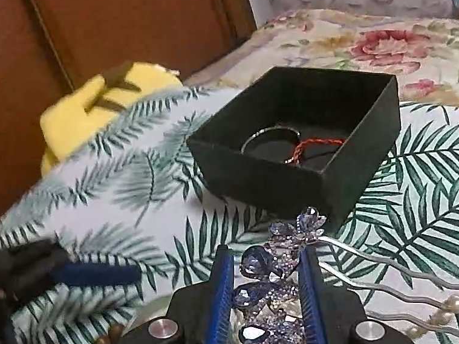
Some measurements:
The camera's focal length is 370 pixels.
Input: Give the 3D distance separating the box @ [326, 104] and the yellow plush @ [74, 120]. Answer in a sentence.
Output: The yellow plush @ [74, 120] lies at a distance from the box @ [326, 104] of about 57.6 cm.
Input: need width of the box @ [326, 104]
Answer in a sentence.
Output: The box @ [326, 104] is approximately 14.7 cm in width.
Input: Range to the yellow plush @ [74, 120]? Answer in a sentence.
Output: The yellow plush @ [74, 120] appears at a camera distance of 69.5 cm.
